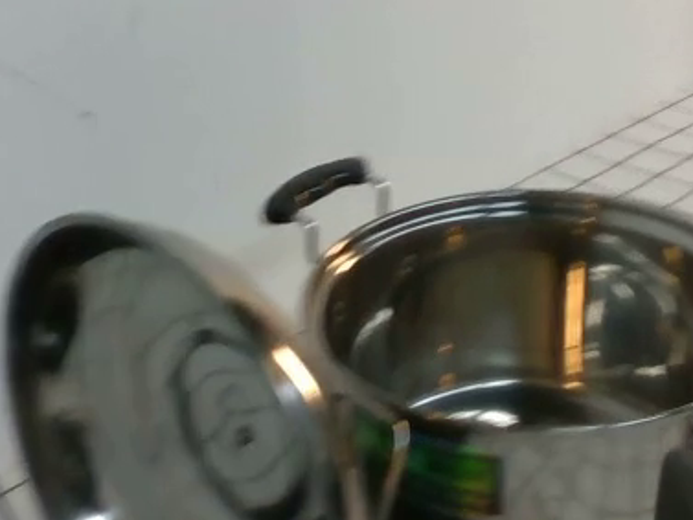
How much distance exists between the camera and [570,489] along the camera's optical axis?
1.436 ft

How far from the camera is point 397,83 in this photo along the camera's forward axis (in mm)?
707

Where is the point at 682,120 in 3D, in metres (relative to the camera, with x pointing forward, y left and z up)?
(0.970, -0.289, 0.121)

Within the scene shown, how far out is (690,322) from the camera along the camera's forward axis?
584mm

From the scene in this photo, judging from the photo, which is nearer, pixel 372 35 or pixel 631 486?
pixel 631 486

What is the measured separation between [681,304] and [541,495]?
0.632 feet

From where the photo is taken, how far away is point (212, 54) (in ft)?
1.975

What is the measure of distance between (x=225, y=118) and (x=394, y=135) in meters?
0.139

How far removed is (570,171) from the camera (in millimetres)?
897

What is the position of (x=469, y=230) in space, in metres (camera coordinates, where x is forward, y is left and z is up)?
(0.614, -0.068, 0.016)

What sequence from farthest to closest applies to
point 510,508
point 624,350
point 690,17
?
point 690,17, point 624,350, point 510,508

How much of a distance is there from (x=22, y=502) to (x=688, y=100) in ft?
2.220

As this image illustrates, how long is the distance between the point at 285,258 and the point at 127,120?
0.157m

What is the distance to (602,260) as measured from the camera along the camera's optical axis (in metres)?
0.611

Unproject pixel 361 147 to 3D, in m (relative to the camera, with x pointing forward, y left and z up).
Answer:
(0.706, -0.009, 0.072)

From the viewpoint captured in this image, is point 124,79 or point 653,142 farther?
point 653,142

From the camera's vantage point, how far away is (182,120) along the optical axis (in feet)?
1.989

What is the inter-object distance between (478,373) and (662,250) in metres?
0.120

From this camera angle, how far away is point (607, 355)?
2.025 ft

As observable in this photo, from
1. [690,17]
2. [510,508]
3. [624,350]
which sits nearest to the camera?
[510,508]

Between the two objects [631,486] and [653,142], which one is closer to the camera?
[631,486]

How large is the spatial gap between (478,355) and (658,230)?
11.9cm

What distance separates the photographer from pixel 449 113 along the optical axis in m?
0.751
